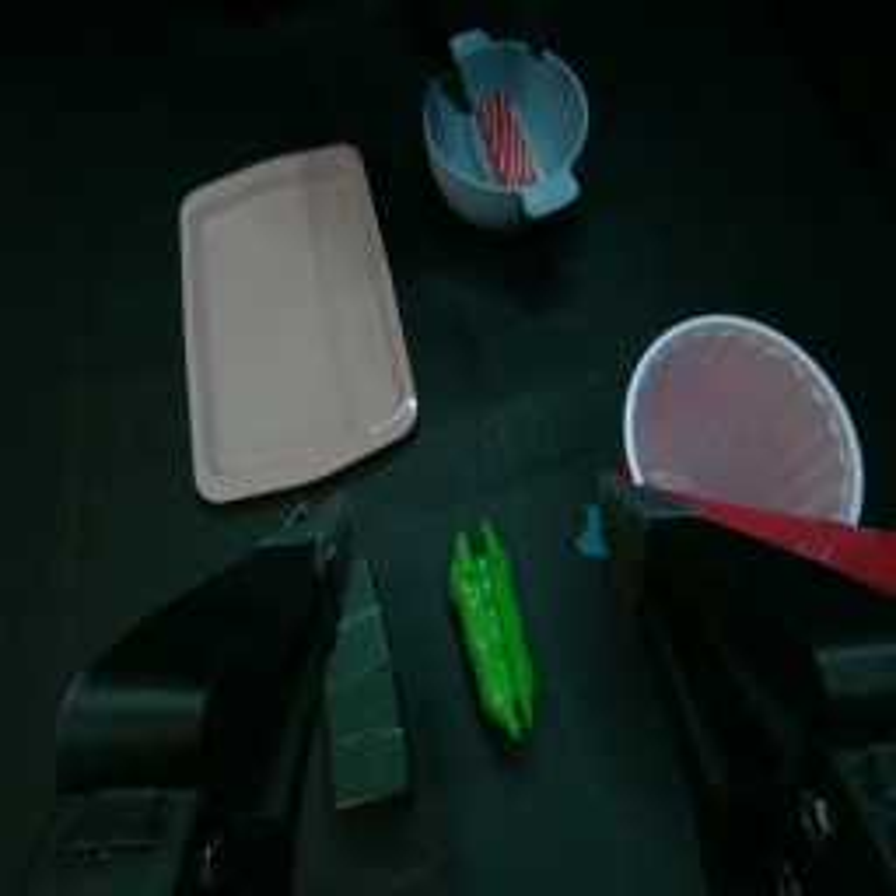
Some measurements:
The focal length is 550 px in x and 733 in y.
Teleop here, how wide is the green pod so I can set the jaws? Around 3.4 centimetres
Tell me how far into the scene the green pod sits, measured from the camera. Around 30.0 centimetres
